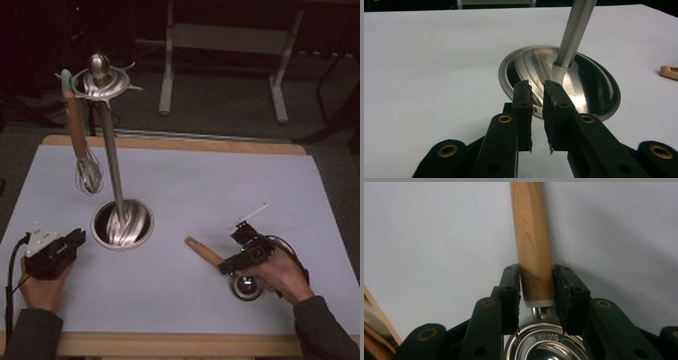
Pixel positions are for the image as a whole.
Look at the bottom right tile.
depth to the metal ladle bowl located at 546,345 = 8.9 cm
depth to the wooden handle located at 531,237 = 9.3 cm
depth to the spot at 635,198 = 9.9 cm
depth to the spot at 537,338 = 9.1 cm
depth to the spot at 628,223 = 10.0 cm
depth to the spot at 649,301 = 9.6 cm
